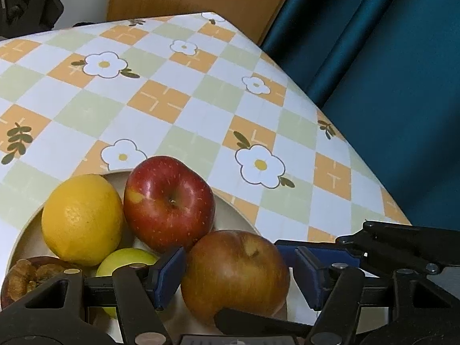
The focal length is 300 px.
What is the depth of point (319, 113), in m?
0.42
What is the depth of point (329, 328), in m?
0.06
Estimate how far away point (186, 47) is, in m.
0.39
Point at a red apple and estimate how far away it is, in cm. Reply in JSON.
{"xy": [169, 204], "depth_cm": 17.9}
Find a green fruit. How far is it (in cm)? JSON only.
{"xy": [120, 256], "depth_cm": 15.8}
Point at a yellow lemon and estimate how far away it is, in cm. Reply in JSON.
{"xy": [83, 217], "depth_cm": 15.5}
